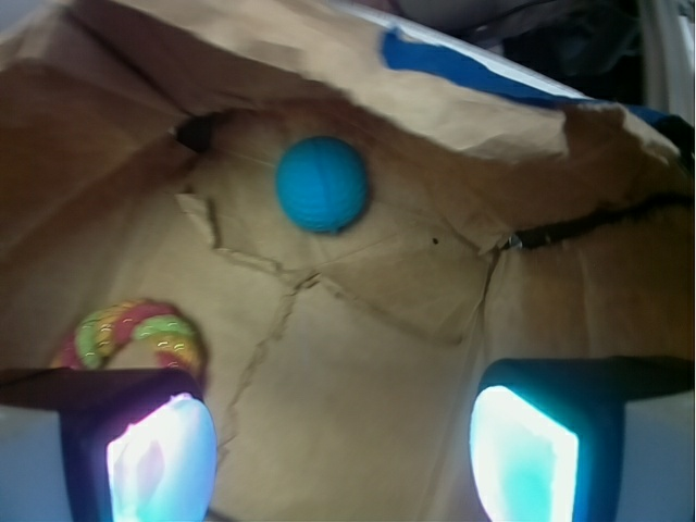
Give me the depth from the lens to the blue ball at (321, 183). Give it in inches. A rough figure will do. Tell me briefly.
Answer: The depth is 6 inches.
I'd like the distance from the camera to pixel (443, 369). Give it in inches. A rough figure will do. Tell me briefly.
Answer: Depth: 6 inches.
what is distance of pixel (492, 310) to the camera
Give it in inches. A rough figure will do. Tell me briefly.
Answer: It's 6 inches away.
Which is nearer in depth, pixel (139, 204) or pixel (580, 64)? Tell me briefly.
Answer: The closer one is pixel (139, 204).
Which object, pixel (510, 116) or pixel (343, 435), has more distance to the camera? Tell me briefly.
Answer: Pixel (343, 435) is the farther one.
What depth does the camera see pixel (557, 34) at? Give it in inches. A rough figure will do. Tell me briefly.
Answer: Looks like 22 inches.
